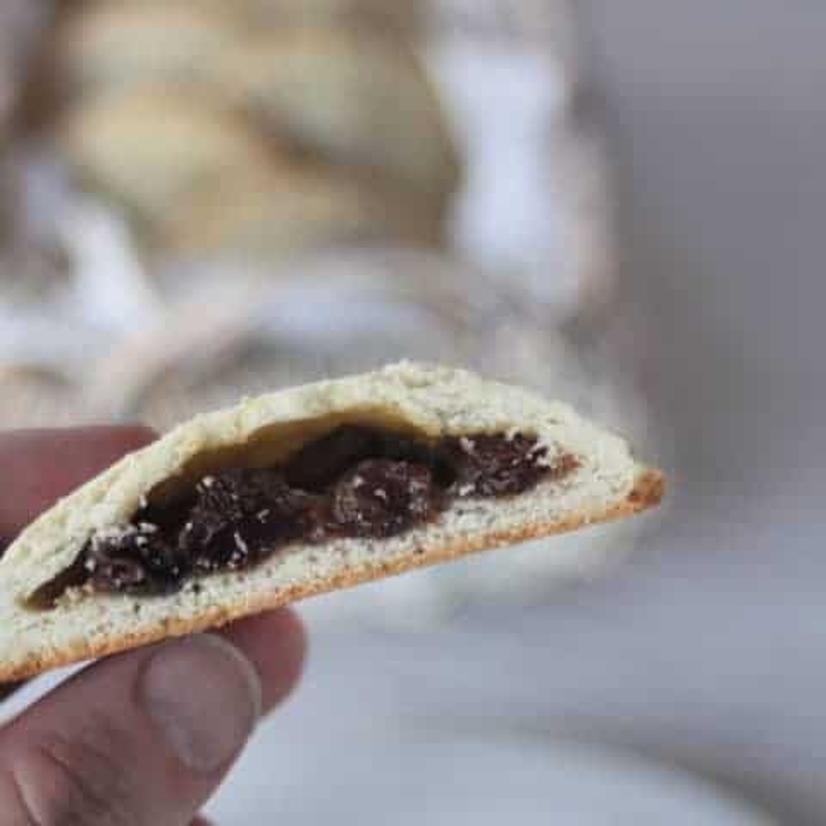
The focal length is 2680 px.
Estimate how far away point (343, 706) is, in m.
0.418
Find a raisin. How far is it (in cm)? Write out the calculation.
Location: (384, 498)
Edges: (332, 508), (436, 489)
Size in pixels = √((436 − 332)² + (508 − 489)²) = 106 px
Physical size ≈ 1.1 cm
Distance from the camera = focal length × physical size / size in pixels = 2680 × 1.1 / 106 = 27.8 cm
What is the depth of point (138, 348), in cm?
40.7
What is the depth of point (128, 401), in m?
0.405
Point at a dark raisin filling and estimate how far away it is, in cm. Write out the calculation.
Location: (308, 505)
Edges: (74, 567), (570, 456)
Size in pixels = √((570 − 74)² + (567 − 456)²) = 508 px
Physical size ≈ 5.3 cm
Distance from the camera = focal length × physical size / size in pixels = 2680 × 5.3 / 508 = 28.0 cm
